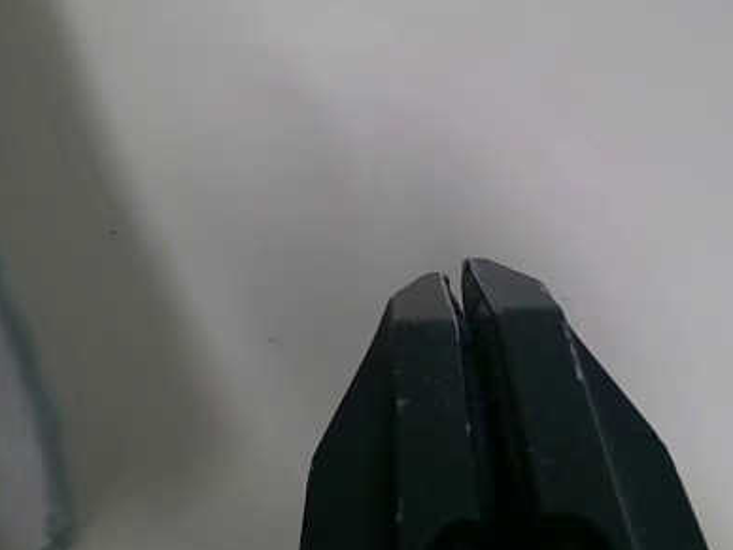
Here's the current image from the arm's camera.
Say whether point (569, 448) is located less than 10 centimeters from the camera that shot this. yes
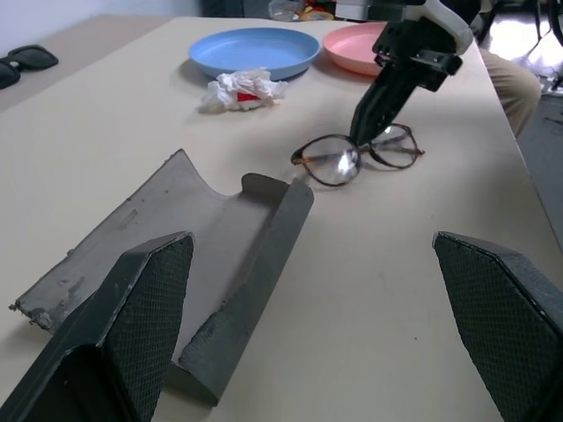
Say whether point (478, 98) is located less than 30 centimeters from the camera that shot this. no
